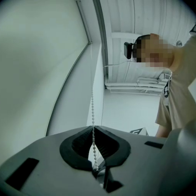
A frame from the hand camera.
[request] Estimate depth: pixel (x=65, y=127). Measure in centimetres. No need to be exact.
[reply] 23 centimetres
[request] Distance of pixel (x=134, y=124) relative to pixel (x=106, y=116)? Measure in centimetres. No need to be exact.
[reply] 90 centimetres
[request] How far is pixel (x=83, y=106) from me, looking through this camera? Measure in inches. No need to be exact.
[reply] 10 inches
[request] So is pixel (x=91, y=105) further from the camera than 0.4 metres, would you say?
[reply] no
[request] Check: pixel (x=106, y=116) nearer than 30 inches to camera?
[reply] no
